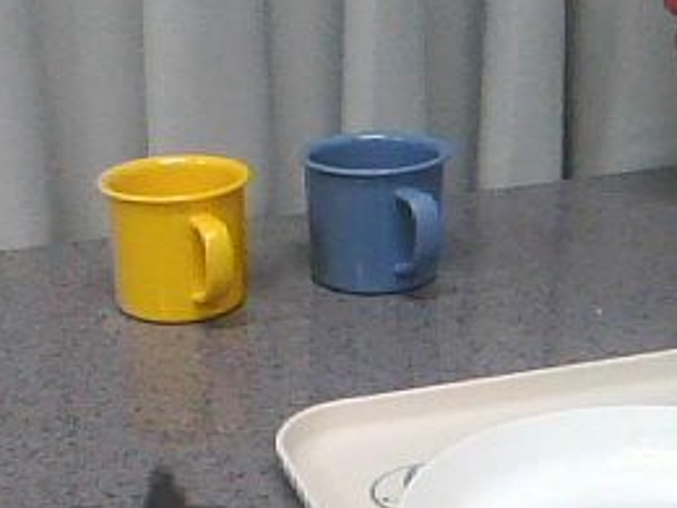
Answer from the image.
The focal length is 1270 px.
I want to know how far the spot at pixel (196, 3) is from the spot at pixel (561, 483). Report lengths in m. I'd say 0.389 m.
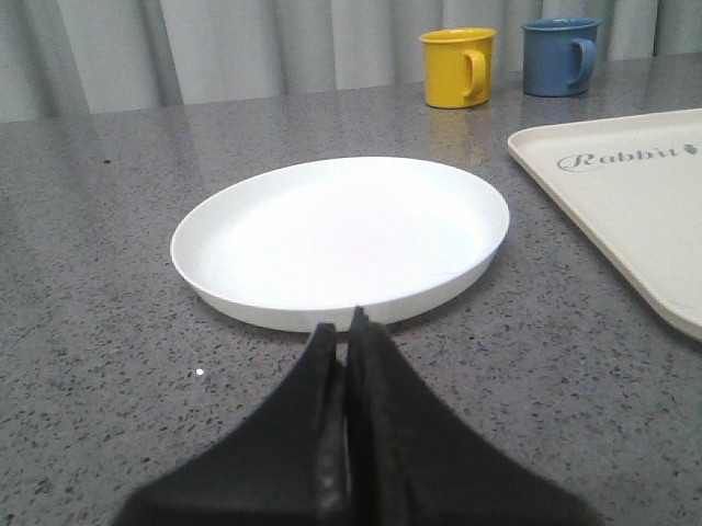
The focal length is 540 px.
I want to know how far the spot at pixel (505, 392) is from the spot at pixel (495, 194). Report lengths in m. I'd say 0.141 m.
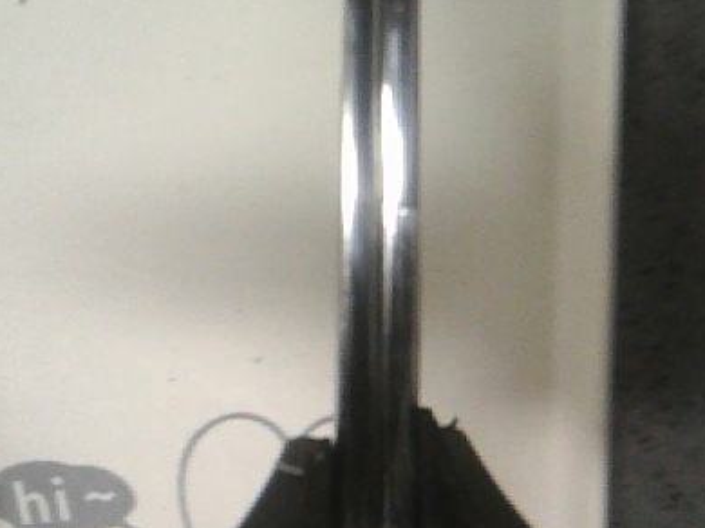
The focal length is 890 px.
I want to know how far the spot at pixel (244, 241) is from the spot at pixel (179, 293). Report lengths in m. I'd say 0.018 m.
